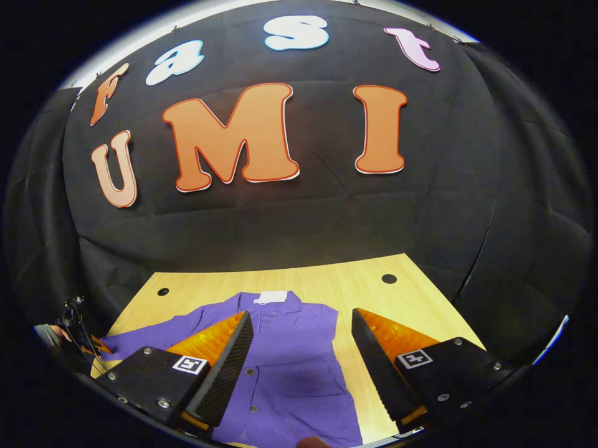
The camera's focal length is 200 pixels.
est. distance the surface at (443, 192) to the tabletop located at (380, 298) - 46.5 cm
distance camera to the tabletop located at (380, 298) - 52.7 cm
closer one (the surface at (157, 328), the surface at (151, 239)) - the surface at (157, 328)
